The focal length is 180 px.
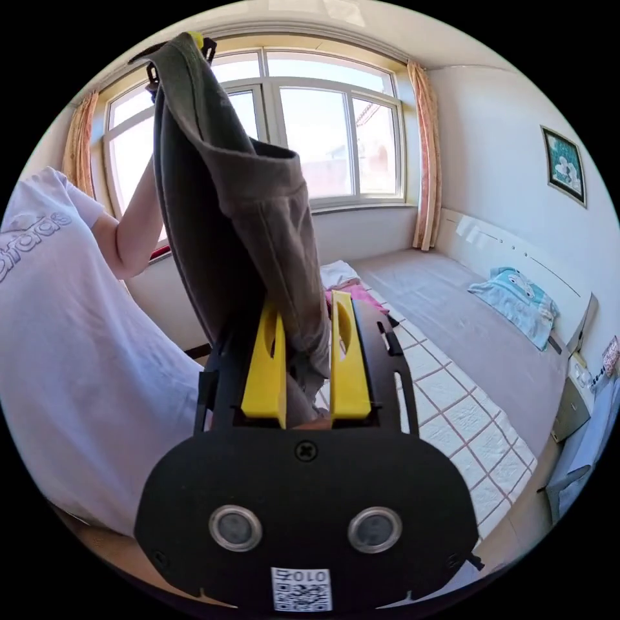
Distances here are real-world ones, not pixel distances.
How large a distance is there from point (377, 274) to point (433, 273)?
0.609 meters

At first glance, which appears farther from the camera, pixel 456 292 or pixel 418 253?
pixel 418 253

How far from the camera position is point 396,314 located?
1136 mm

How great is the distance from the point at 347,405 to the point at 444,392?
0.922m

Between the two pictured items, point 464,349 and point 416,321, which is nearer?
point 464,349

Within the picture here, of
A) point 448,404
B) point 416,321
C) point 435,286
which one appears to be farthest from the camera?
point 435,286

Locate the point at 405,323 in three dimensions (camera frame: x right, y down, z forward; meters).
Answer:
(0.614, 0.051, 1.057)

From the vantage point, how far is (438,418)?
0.578m

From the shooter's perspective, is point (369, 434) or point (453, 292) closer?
point (369, 434)

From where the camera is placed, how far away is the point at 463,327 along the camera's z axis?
98.1 centimetres

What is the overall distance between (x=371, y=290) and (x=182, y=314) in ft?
5.768

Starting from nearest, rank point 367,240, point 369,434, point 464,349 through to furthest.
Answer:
point 369,434 < point 464,349 < point 367,240

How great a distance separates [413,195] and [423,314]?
168.8cm

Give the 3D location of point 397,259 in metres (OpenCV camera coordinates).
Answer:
(0.972, -0.609, 1.809)

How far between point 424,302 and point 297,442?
147.8 centimetres

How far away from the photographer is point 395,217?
1.718 m

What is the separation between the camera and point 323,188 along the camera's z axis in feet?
5.201

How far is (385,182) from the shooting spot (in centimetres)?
175.1

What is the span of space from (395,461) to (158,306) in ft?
6.472

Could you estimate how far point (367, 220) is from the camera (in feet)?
5.379

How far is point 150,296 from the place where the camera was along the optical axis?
1.272m

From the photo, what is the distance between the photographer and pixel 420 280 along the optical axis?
4.765 feet

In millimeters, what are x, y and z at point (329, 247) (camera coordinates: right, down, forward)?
(195, -652, 1674)
